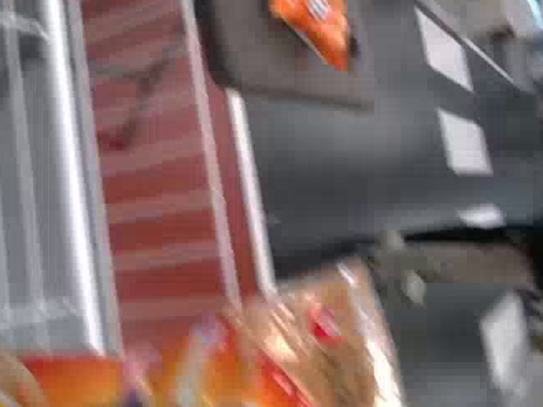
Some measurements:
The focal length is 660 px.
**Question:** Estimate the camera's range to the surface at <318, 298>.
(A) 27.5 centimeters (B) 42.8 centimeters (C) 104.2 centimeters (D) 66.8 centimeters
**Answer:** A

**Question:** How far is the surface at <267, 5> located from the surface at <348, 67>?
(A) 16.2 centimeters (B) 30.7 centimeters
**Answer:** B

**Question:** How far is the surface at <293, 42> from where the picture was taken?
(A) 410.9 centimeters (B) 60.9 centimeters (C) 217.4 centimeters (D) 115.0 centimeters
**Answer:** D

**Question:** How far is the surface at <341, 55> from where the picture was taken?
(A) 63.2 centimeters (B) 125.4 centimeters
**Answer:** B

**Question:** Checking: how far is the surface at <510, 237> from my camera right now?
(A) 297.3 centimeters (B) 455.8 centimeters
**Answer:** A

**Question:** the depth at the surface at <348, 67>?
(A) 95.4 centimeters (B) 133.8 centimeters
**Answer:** B

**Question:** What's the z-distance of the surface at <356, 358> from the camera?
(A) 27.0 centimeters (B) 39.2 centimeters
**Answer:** A

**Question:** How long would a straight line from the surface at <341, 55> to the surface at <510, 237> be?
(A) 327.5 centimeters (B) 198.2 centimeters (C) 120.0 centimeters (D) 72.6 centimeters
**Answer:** B

